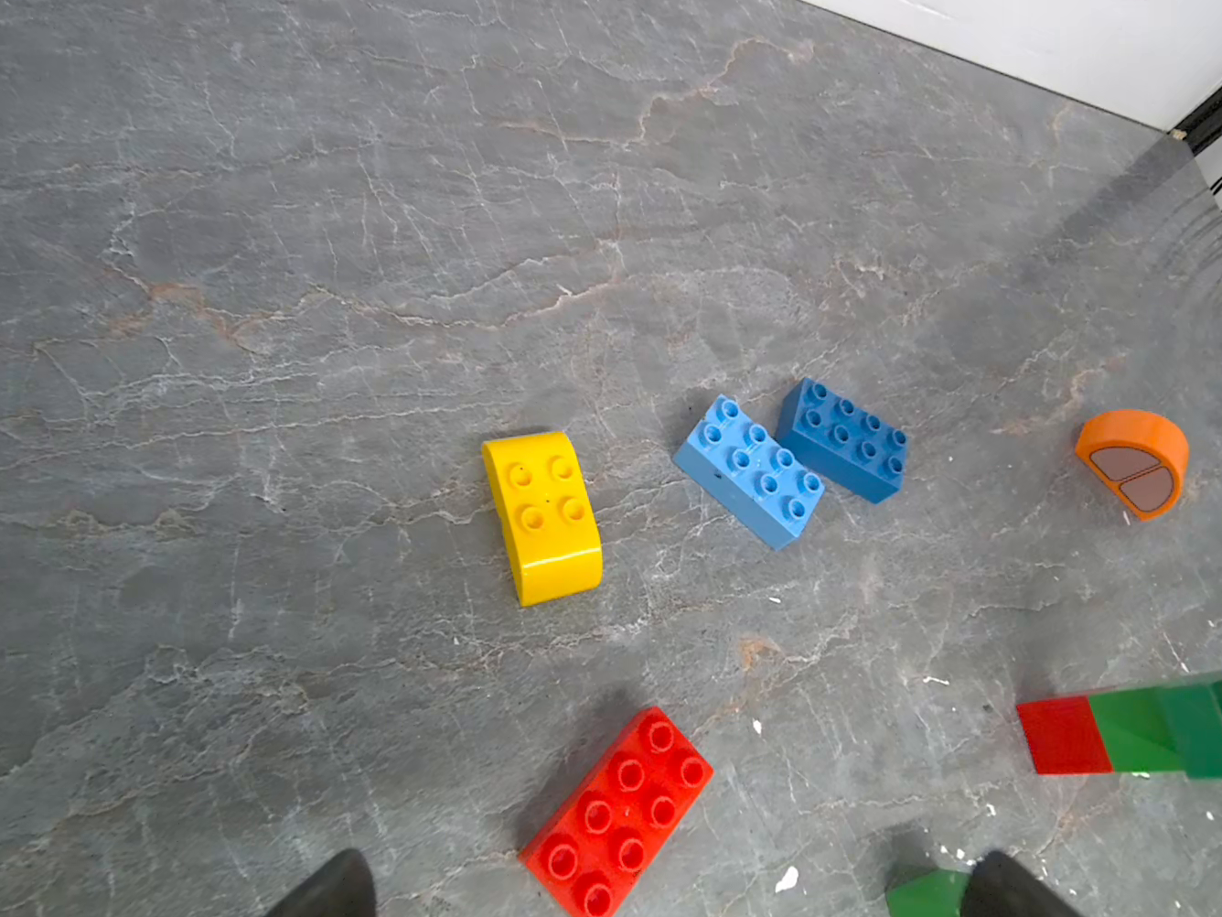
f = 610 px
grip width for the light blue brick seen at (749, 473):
1.4 inches
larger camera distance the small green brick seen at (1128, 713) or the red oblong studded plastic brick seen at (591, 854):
The small green brick
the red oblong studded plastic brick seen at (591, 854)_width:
1.3 inches
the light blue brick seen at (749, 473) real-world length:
2.5 inches
